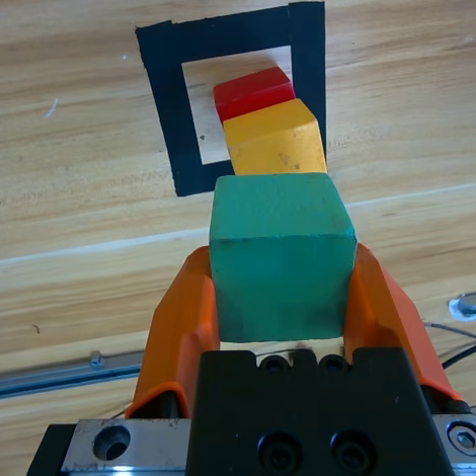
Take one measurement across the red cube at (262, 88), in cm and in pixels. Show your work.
Actual size ≈ 3.8 cm
Endpoints: (216, 104), (289, 80)
Size in pixels = √((289 - 216)² + (104 - 80)²) = 77 px
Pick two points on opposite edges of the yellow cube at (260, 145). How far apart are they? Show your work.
Actual size ≈ 4.0 cm
Endpoints: (229, 152), (319, 133)
Size in pixels = √((319 - 229)² + (152 - 133)²) = 92 px
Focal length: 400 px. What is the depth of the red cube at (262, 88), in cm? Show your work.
Distance from the camera = focal length · actual size / size in pixels = 400 · 3.8 / 77 = 19.7 cm
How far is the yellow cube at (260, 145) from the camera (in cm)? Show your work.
Distance from the camera = focal length · actual size / size in pixels = 400 · 4.0 / 92 = 17.4 cm
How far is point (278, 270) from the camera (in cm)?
11.2
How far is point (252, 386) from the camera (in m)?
0.072
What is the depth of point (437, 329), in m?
0.377
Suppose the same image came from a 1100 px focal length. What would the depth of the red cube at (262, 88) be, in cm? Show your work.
Distance from the camera = focal length · actual size / size in pixels = 1100 · 3.8 / 77 = 54.3 cm
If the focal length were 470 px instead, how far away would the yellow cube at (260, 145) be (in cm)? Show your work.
Distance from the camera = focal length · actual size / size in pixels = 470 · 4.0 / 92 = 20.4 cm
